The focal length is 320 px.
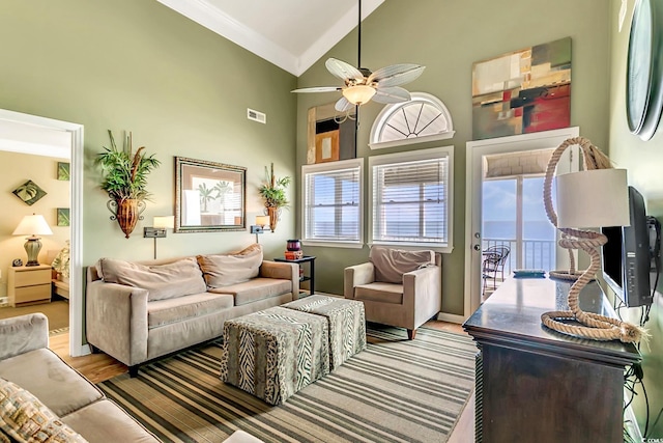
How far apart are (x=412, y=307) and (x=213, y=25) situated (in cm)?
437

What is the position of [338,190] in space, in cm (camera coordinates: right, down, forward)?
(11, -50, 521)

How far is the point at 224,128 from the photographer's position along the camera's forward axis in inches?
177

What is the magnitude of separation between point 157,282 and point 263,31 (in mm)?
3851

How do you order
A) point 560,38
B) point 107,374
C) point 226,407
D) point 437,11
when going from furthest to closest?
1. point 437,11
2. point 560,38
3. point 107,374
4. point 226,407

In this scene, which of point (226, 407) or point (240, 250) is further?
point (240, 250)

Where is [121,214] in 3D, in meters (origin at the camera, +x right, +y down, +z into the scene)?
(-2.20, -0.08, 3.38)

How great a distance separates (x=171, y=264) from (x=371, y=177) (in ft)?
9.47

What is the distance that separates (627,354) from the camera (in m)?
0.99

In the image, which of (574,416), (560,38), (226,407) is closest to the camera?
(574,416)

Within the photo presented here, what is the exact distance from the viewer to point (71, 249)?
10.2 ft

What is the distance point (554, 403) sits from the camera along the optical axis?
3.73 ft

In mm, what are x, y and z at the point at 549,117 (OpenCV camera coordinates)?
(2381, -1131, 3525)

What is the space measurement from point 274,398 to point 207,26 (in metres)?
4.47

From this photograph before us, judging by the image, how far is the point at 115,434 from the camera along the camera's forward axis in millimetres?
1230

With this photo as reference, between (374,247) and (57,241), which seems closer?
(374,247)

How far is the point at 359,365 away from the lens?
2.83m

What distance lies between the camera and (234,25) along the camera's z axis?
4504 mm

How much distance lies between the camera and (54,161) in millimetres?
5551

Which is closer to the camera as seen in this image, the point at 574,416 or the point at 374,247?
the point at 574,416

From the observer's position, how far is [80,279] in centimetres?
314

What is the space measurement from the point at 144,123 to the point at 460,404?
408cm

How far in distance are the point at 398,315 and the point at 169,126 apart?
136 inches
